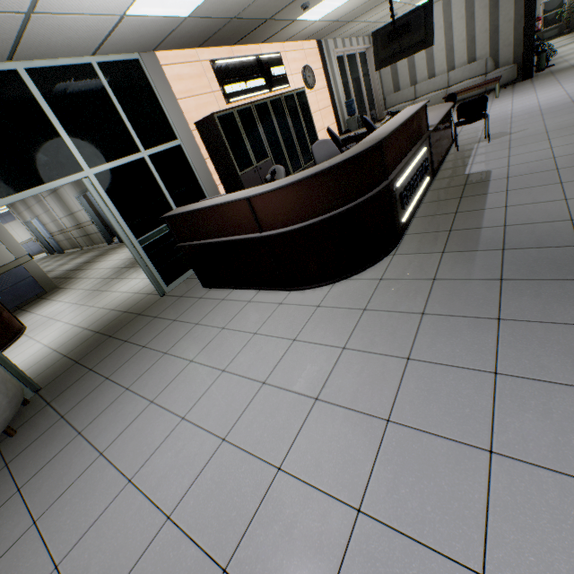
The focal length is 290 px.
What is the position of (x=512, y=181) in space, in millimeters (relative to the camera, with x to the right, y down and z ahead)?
(2986, -1395, 3799)

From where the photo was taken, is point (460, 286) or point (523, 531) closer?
point (523, 531)

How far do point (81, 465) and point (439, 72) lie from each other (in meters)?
15.2

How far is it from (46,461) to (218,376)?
1599 millimetres

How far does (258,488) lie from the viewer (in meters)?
1.65

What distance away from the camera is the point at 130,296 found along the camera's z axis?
539cm

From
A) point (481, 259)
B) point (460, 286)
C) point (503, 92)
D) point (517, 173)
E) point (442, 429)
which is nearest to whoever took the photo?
point (442, 429)

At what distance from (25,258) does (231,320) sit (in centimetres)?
804

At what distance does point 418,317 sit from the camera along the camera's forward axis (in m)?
2.34

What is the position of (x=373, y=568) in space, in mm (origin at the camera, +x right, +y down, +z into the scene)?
(365, 1186, 1211)

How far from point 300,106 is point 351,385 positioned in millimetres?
6902

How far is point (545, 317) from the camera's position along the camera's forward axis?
1921 mm

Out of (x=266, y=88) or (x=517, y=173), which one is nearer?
(x=517, y=173)

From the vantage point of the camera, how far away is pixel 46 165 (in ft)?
11.7

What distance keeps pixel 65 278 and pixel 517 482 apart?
11.4 m

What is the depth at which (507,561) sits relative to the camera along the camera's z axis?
1.10 metres

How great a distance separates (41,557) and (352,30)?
12.6 m

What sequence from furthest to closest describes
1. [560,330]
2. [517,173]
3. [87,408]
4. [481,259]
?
[517,173], [87,408], [481,259], [560,330]

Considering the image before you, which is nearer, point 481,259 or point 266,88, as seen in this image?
point 481,259

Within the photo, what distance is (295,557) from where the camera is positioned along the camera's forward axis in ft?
4.37

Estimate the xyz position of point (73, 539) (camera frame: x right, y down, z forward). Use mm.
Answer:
(-1323, 1568, 1782)

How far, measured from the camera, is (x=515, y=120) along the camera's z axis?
6.22 meters

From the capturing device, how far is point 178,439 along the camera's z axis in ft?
7.06
